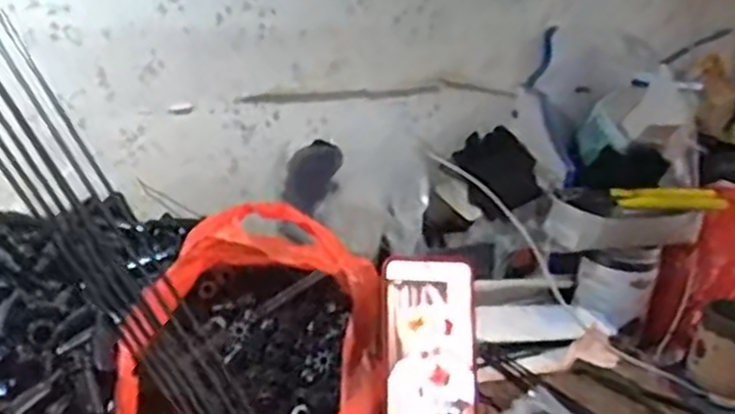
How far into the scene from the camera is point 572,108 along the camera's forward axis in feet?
3.58

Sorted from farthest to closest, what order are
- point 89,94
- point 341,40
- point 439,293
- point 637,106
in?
point 637,106 → point 341,40 → point 89,94 → point 439,293

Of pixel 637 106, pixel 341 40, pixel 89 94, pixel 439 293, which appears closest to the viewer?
pixel 439 293

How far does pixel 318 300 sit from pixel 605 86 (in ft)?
1.93

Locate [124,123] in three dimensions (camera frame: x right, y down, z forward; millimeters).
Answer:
(-270, -92, 850)

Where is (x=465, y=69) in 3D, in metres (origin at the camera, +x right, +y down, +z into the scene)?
(0.128, -0.181, 1.014)

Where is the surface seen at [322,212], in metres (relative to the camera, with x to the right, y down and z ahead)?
(-0.048, 0.006, 0.829)

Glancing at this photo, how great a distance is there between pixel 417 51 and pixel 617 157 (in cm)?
31.5

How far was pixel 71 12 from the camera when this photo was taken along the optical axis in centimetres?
78.3

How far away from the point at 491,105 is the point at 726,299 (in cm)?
37.8

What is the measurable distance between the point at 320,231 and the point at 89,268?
25.4 centimetres

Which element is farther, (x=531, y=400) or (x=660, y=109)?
(x=660, y=109)

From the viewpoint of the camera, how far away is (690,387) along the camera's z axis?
3.059 ft

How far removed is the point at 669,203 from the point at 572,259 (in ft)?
0.45

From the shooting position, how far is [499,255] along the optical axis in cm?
97.2

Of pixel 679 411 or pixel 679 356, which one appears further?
pixel 679 356

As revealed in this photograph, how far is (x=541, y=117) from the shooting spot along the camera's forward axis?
1.07 m

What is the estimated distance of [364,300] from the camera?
25.95 inches

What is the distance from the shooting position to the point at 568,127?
1.09 metres

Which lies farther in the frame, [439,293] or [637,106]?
[637,106]

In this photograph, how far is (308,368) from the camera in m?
0.67

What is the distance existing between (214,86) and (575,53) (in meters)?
0.51

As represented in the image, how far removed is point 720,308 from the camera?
941 millimetres
